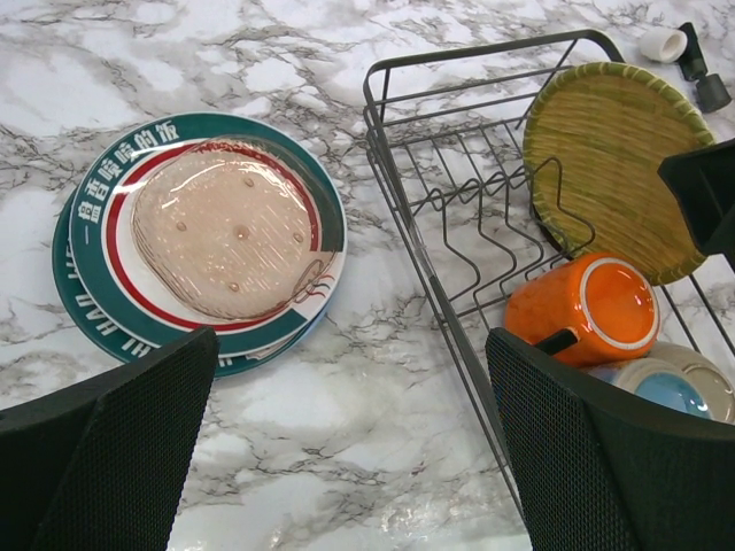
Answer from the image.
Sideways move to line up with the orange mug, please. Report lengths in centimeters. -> 16.3 right
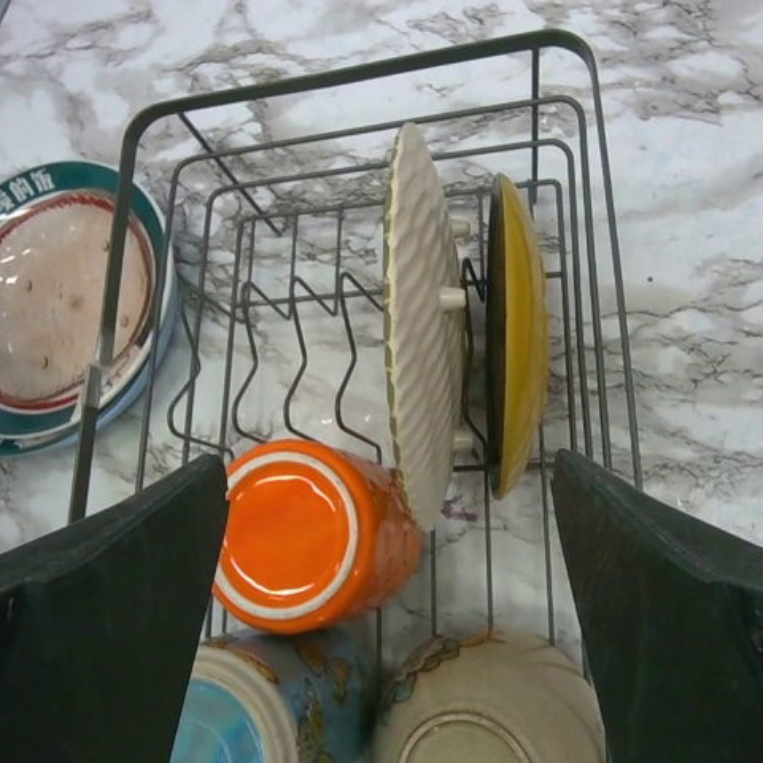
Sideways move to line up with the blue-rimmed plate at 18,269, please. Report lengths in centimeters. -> 27.8 left
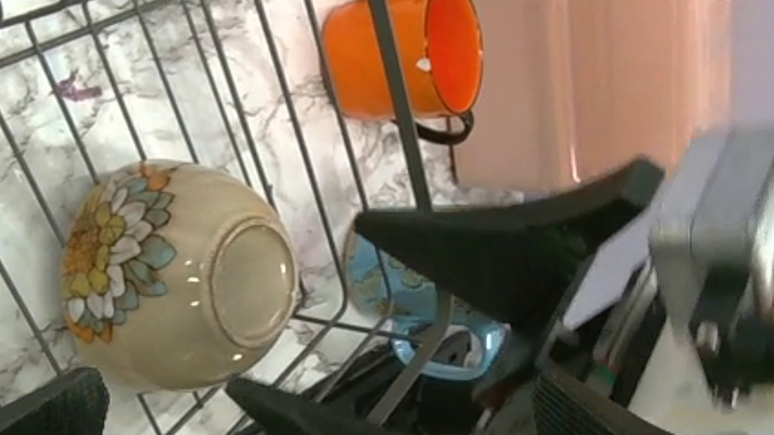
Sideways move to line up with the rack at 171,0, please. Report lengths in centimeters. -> 8.9 left
